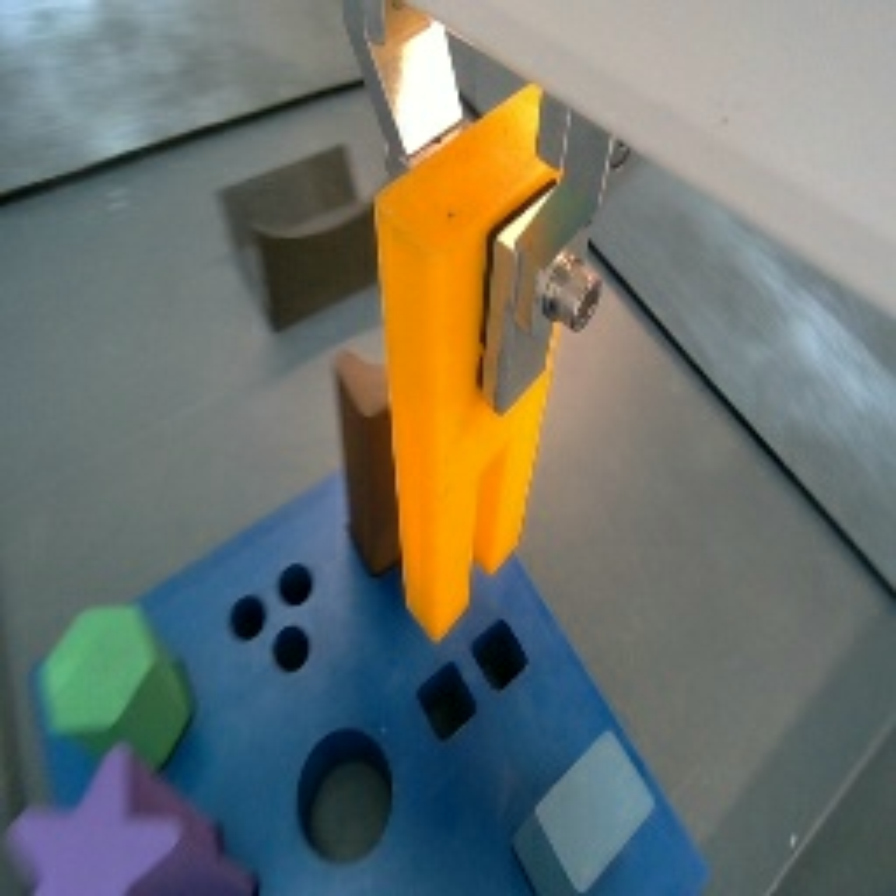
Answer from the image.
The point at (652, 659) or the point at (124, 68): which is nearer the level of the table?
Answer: the point at (652, 659)
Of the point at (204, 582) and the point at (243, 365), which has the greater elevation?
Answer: the point at (204, 582)
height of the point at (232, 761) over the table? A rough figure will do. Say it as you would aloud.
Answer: five centimetres
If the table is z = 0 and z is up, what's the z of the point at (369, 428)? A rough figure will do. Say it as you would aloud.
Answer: fourteen centimetres
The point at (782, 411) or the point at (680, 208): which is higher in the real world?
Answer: the point at (680, 208)
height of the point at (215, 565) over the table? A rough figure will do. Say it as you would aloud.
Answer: five centimetres
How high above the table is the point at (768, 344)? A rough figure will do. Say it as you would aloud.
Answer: four centimetres
